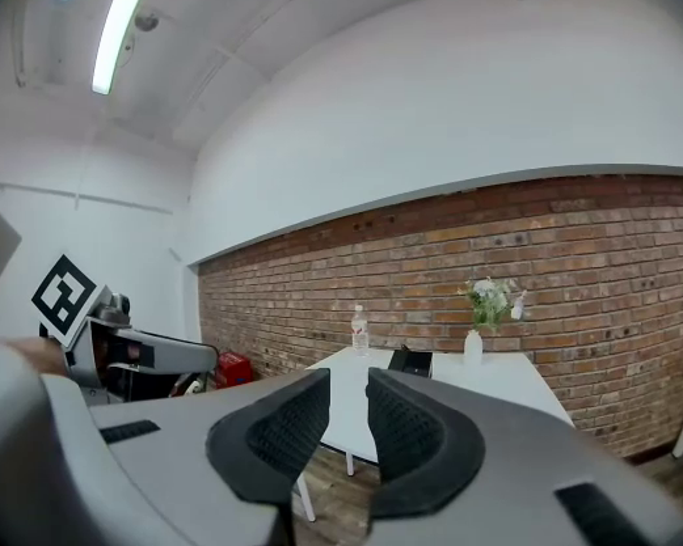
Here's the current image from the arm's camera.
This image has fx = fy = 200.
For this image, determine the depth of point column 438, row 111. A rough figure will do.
669 millimetres
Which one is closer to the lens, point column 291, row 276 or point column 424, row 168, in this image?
point column 424, row 168
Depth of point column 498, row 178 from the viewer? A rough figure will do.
587 millimetres
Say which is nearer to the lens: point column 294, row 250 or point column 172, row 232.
point column 294, row 250
